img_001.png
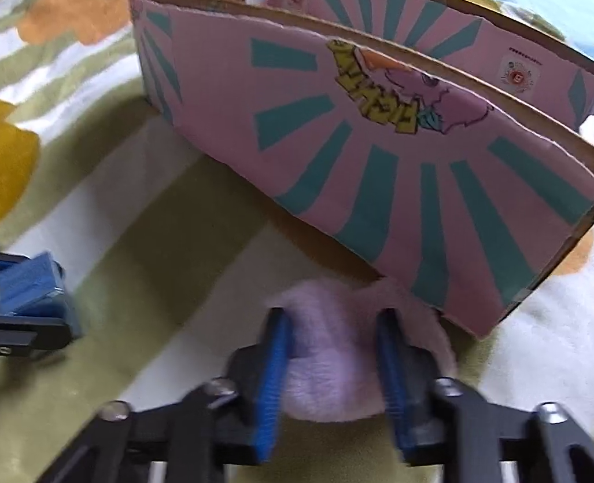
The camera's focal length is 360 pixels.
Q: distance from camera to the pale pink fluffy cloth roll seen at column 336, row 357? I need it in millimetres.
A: 118 mm
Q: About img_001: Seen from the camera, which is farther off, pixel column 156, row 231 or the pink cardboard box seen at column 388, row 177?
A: pixel column 156, row 231
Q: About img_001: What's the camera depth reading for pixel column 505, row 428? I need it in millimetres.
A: 62 mm
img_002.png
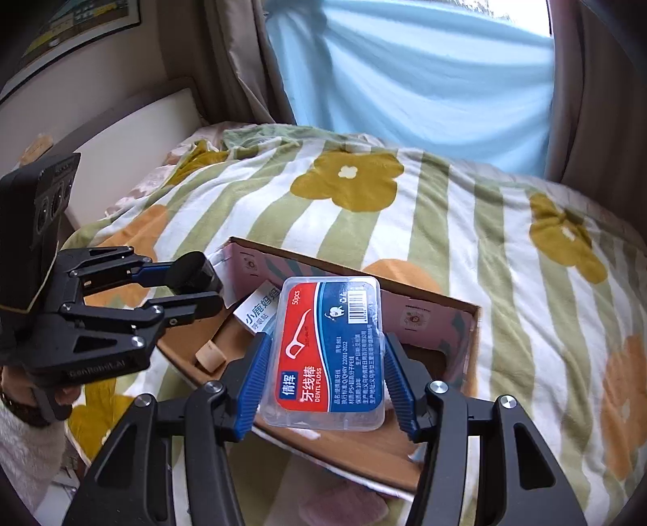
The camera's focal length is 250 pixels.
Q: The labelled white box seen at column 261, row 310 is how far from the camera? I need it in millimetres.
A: 306 mm
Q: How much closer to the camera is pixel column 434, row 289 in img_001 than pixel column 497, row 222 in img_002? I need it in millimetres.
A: 278 mm
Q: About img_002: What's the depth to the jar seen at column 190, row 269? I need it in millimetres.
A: 150 mm
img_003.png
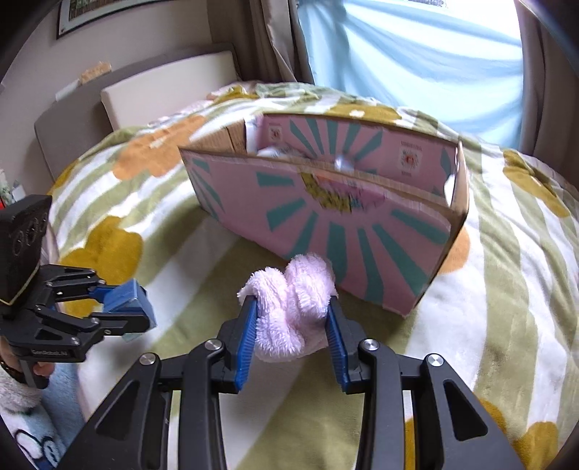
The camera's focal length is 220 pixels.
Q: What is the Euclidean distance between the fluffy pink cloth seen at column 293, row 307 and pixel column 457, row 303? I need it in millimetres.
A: 155 mm
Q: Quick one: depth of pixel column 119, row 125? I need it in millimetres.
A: 534 mm
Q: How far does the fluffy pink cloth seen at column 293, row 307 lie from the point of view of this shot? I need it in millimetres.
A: 110 mm
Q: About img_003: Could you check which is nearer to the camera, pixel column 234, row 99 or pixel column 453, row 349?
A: pixel column 453, row 349
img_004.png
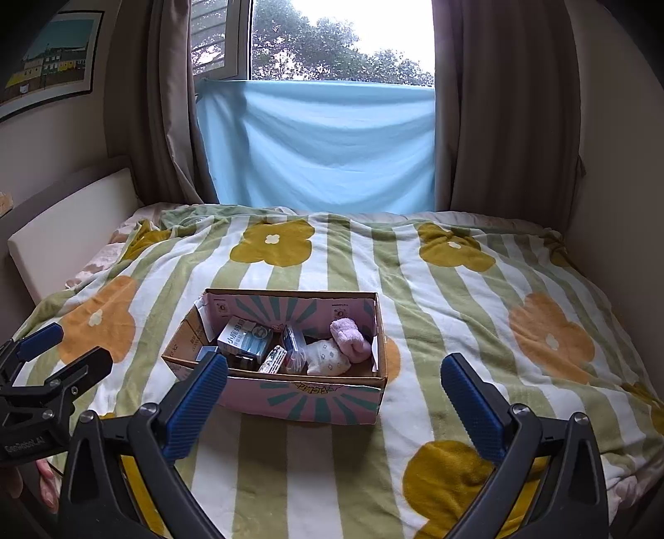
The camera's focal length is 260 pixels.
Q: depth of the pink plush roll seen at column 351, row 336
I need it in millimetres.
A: 372 mm
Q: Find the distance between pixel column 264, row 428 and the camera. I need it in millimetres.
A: 324 mm
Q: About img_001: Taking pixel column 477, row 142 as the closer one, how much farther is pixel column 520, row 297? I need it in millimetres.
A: 23 mm
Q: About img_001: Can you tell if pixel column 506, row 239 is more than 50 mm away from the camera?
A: yes
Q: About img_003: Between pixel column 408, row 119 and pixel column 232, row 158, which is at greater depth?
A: pixel column 408, row 119
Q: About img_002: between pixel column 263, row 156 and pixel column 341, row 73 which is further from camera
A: pixel column 341, row 73
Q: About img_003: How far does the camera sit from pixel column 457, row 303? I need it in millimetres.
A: 152 mm
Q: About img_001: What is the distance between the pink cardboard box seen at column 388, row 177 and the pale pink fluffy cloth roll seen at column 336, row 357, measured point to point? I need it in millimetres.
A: 70 mm
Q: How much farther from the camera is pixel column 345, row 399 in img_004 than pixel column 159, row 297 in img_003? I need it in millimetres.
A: 70 mm
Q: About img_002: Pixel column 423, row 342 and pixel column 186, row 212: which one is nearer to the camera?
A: pixel column 423, row 342
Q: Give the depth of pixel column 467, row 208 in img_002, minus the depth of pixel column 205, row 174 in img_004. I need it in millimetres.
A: -543 mm
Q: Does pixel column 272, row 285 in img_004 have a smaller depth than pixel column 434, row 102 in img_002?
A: yes
